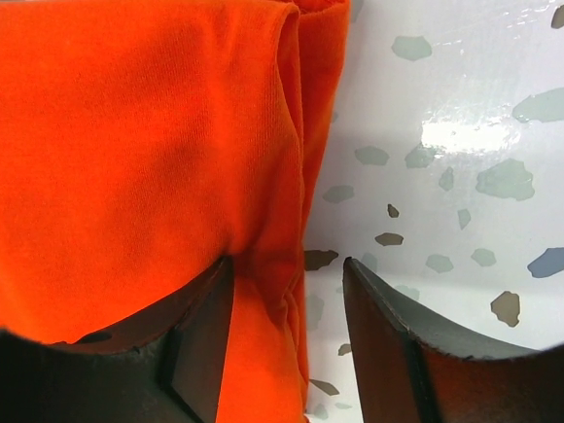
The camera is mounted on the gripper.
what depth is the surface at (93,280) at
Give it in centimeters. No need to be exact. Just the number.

15

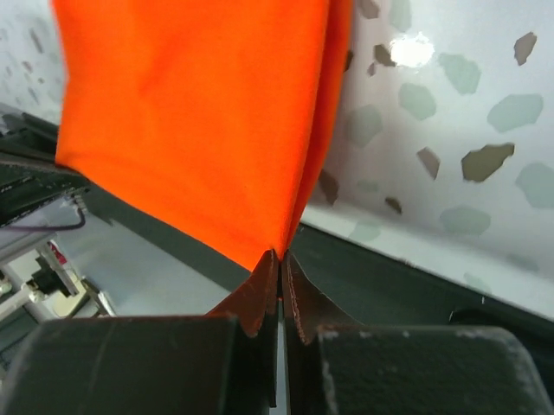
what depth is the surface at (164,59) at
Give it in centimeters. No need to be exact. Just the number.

18

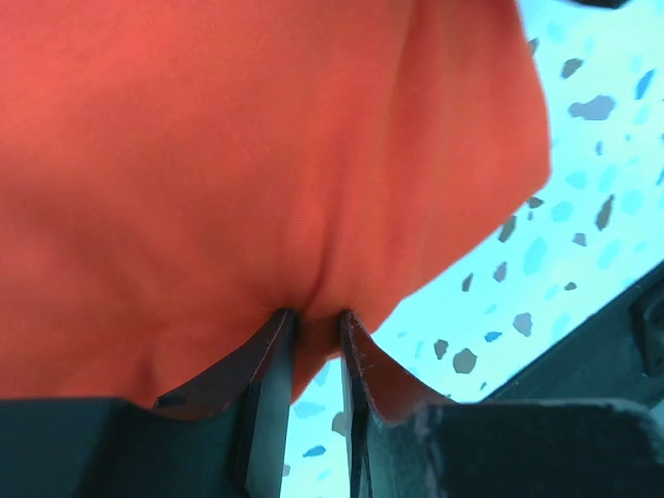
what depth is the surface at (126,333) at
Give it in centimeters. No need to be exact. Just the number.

13

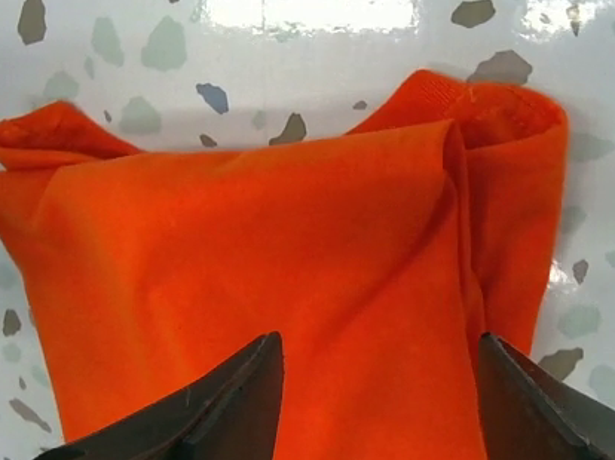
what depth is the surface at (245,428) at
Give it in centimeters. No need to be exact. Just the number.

11

